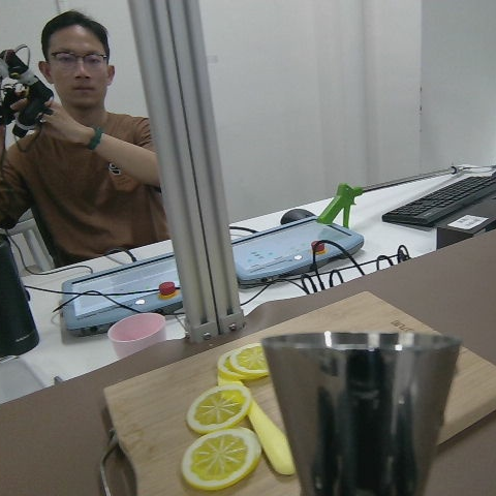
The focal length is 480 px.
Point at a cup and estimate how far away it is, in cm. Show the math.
Location: (362, 397)
Edges: (281, 413), (442, 413)
Size in the image = 442 - 281 = 161 px
True size ~ 4.5 cm
Depth = focal length * true size / size in the image = 480 * 4.5 / 161 = 13.4 cm
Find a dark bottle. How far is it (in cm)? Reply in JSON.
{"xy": [10, 328], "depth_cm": 76.4}
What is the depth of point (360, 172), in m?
2.70
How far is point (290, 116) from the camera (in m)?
2.68
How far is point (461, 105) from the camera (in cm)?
242.4
